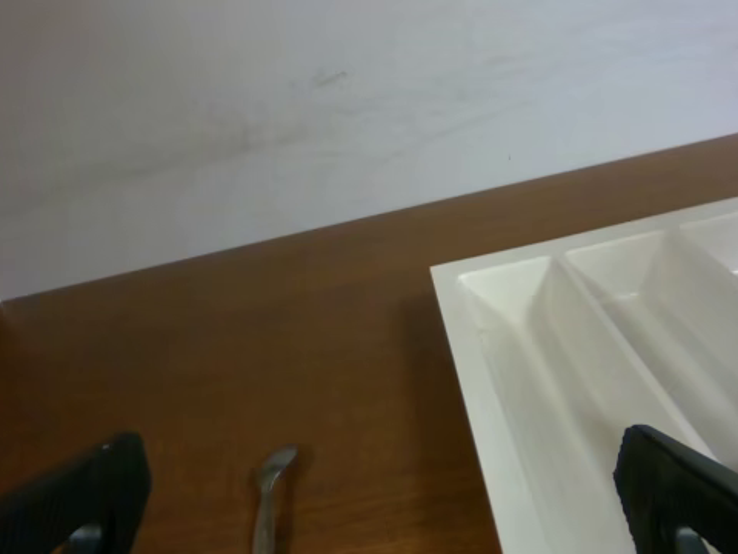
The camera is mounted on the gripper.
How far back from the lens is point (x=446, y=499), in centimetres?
around 27.0 cm
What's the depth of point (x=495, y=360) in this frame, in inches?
around 13.9 in
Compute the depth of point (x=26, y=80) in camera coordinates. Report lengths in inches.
around 21.5 in
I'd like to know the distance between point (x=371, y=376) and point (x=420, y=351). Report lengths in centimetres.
around 4.2 cm
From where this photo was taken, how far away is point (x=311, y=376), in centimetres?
around 38.9 cm
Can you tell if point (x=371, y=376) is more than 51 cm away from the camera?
no
